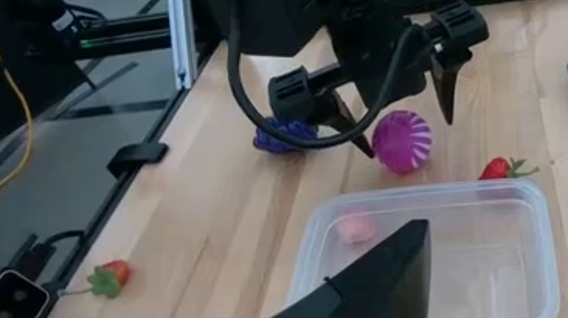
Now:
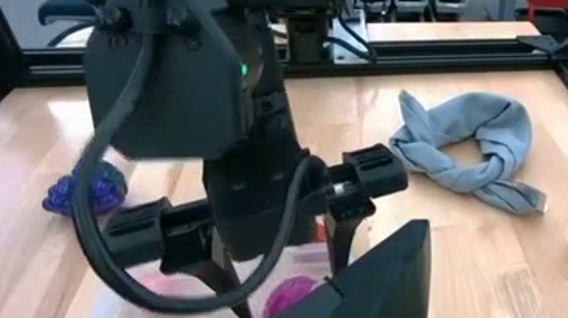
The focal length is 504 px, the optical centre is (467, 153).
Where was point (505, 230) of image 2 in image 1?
out of view
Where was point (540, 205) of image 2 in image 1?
out of view
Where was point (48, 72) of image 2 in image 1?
hidden
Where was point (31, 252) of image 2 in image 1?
[249, 186]
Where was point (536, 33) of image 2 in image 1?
out of view
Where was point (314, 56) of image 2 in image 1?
out of view
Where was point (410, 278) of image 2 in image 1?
on the gripper
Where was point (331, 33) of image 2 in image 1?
out of view
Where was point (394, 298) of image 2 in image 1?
on the gripper
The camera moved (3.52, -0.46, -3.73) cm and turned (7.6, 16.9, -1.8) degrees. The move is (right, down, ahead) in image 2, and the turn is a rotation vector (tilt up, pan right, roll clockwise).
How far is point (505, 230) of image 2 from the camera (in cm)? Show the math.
Match in image 1: out of view, so can't triangulate
Estimated depth ≈ 49.5 cm
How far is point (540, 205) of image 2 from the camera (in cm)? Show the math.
Match in image 1: out of view, so can't triangulate
Estimated depth ≈ 49.9 cm
